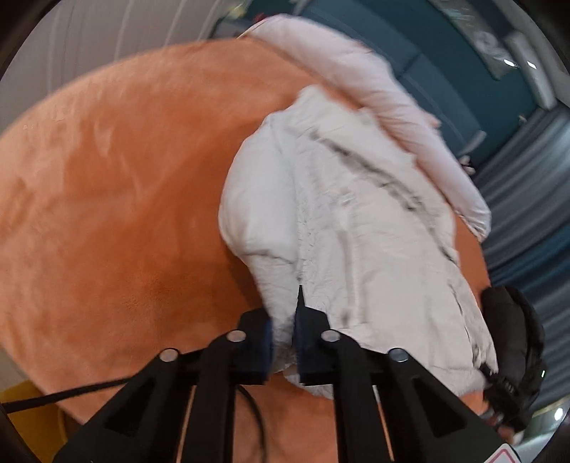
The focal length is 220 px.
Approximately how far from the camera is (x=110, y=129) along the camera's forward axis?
0.162m

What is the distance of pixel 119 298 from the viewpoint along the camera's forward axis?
0.116 meters

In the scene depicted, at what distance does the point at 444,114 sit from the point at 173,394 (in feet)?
6.943

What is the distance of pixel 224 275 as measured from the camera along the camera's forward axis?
17.2cm

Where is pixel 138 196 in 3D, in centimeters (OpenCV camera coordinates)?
(-12.7, -3.8, 15.7)

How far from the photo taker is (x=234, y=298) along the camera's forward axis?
167 mm

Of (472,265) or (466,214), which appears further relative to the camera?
(466,214)

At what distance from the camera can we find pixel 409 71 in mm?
1129

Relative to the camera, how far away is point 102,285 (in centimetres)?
11.2

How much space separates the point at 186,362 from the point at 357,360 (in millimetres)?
63

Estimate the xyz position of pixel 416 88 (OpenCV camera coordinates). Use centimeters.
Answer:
(102.3, -118.3, 119.0)

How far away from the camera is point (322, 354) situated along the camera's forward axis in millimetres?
73

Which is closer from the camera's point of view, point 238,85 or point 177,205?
point 177,205

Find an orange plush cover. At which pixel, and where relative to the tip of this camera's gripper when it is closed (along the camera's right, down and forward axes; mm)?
(118, 199), offset (-141, -69, 14)

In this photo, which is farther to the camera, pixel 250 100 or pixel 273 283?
pixel 250 100

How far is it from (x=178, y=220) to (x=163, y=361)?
0.435 ft

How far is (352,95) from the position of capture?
759 mm

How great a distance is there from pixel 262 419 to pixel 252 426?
0.033 feet
